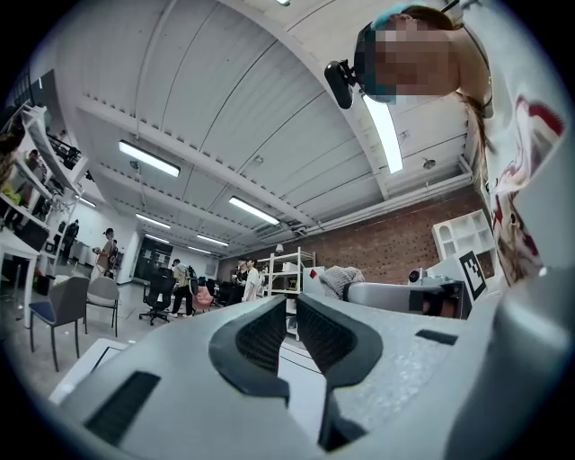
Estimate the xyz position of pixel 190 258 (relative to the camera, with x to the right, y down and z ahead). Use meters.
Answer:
(-4.155, 1.272, 4.885)

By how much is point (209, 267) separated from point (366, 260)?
581.5 cm

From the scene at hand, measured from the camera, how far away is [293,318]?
2.70m

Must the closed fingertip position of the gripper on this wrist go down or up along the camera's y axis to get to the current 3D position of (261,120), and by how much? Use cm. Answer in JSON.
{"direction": "up", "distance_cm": 145.2}

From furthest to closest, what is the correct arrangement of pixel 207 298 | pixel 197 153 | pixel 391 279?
pixel 207 298
pixel 391 279
pixel 197 153

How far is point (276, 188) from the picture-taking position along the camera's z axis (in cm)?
272.8

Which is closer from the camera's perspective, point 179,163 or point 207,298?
point 179,163

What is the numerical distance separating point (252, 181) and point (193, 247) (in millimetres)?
4397

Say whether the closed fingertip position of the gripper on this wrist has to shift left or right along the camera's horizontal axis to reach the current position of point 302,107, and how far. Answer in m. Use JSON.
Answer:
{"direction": "right", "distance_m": 0.148}

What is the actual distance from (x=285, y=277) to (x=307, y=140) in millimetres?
3512

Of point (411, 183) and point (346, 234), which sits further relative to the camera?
point (346, 234)

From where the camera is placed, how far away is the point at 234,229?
4.45 meters

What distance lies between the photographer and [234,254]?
561.1 centimetres

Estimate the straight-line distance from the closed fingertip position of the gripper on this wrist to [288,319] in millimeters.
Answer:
3236

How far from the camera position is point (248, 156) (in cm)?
202.0

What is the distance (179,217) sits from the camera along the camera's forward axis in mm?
4081

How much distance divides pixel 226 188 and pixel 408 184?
3.84 metres

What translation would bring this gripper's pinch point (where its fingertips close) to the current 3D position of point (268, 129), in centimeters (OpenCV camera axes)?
(-29.7, -139.5, 149.8)

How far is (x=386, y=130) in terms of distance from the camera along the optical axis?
1124 millimetres

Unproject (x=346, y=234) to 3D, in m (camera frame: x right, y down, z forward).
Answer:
(1.392, 0.148, 3.176)

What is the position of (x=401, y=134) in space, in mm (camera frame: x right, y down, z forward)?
(1604, -1349, 1386)

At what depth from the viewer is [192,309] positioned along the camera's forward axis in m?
2.83

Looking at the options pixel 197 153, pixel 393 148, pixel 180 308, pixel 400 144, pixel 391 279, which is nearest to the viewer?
pixel 393 148

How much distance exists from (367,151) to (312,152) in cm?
80.3

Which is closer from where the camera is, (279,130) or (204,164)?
(279,130)

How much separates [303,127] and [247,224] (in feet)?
11.18

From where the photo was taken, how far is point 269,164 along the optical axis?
7.143ft
